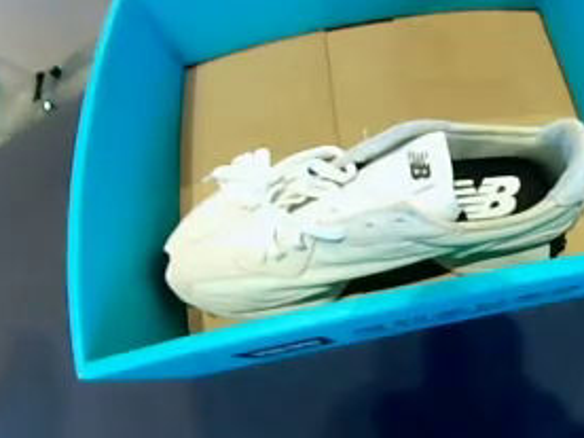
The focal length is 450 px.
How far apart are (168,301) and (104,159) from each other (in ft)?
0.391

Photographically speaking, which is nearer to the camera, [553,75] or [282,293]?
[282,293]

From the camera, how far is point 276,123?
389mm

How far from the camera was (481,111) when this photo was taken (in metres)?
0.349

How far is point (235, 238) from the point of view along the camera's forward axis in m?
0.280

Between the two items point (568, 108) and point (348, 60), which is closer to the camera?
point (568, 108)

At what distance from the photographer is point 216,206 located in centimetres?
30.2

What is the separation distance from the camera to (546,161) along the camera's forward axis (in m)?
0.252

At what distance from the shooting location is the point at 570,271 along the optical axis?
16.8cm

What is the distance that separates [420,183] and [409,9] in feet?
0.821

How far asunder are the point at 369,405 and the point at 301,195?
0.159 m

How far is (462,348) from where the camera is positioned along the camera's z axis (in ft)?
0.968

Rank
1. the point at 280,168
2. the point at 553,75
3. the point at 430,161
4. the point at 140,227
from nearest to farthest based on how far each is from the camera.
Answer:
the point at 430,161 < the point at 280,168 < the point at 140,227 < the point at 553,75

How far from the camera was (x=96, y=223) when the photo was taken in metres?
0.265

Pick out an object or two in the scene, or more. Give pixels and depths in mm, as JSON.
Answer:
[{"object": "shoebox", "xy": [394, 314], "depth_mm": 200}]

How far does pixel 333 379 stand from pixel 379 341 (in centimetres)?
4.5

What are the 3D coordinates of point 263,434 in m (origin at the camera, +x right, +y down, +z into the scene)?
(-0.030, 0.158, 0.313)

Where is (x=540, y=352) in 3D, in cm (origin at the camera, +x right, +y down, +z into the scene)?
(18.0, 9.5, 27.8)
